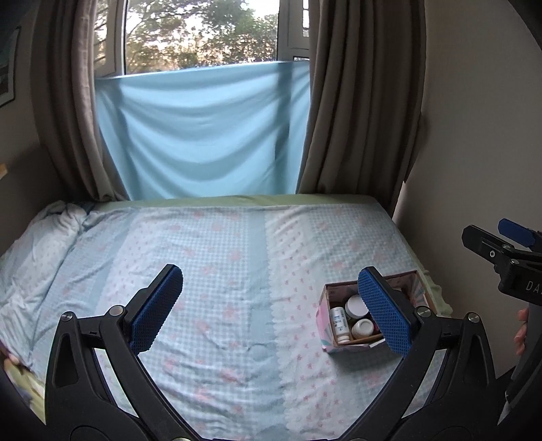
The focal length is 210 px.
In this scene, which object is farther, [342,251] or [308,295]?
[342,251]

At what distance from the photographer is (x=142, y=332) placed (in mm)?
63

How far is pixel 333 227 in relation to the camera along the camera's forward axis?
824 millimetres

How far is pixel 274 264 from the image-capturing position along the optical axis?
0.682 metres

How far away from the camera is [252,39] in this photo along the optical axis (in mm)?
780

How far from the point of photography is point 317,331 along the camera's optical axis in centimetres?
49.1

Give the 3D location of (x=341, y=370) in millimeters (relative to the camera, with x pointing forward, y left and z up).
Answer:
(388, -177, -412)

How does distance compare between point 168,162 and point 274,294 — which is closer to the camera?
point 274,294

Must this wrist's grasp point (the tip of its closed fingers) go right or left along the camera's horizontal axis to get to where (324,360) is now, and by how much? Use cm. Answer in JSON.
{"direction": "right", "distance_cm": 13.6}

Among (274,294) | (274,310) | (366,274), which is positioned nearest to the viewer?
(366,274)

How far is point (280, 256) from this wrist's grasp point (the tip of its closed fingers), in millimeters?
593

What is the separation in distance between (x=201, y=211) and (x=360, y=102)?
854 mm

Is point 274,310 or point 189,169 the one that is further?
point 189,169

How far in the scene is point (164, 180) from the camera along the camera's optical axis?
3.745 ft

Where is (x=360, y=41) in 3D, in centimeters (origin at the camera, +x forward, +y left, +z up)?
(60.6, -37.7, 70.2)

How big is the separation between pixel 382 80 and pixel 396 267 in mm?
801

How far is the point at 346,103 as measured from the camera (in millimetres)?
769

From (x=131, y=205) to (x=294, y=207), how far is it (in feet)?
2.689

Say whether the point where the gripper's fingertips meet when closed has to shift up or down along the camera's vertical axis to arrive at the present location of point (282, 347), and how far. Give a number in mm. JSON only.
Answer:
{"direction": "down", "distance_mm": 329}

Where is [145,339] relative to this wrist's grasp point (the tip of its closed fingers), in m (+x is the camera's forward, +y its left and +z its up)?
(-0.067, 0.053, -0.021)

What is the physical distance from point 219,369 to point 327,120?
965 millimetres

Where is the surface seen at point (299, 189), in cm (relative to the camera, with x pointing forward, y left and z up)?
(106.4, -14.7, 9.7)

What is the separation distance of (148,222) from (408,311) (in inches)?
37.69

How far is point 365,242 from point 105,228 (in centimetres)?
115.6

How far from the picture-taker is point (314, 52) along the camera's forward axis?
2.314 feet

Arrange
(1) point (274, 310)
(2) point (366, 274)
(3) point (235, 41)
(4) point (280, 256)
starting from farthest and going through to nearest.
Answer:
1. (3) point (235, 41)
2. (4) point (280, 256)
3. (1) point (274, 310)
4. (2) point (366, 274)

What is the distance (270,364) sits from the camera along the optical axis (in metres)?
0.416
